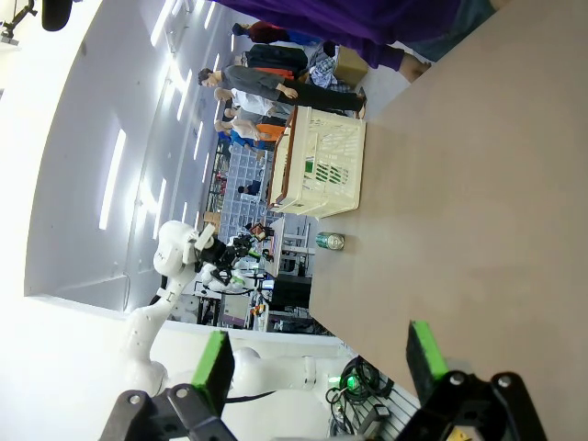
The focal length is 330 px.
point x=457, y=130 camera range (metres): 0.46
measured depth of point x=268, y=245 (metres): 3.89
the can at x=330, y=242 camera range (metres): 1.05
